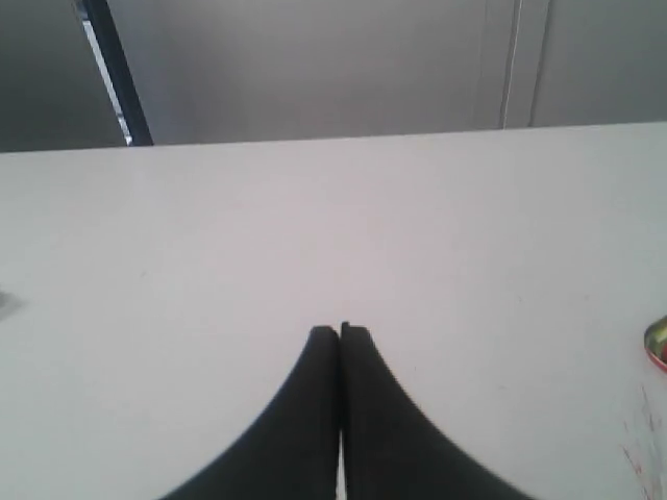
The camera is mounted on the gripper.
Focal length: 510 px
Looking down the gripper's axis, the fingertips are behind the gold lid near (657, 342) by 24 centimeters.
The left/right gap between the gripper fingers and the gold lid near (657, 342) measures 25 centimeters right.
